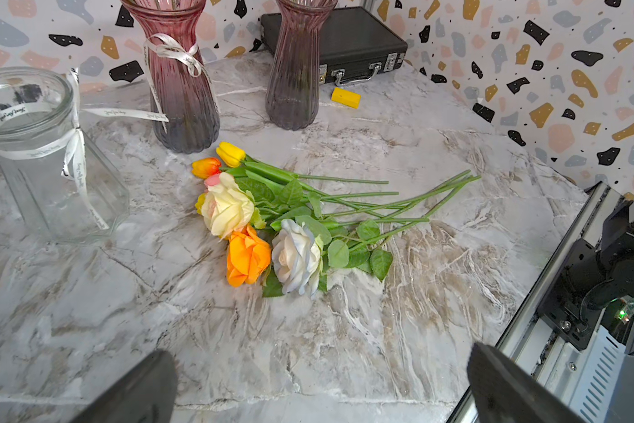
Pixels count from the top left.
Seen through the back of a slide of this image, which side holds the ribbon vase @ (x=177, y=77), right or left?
right
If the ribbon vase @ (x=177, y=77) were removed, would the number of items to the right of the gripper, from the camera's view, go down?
no
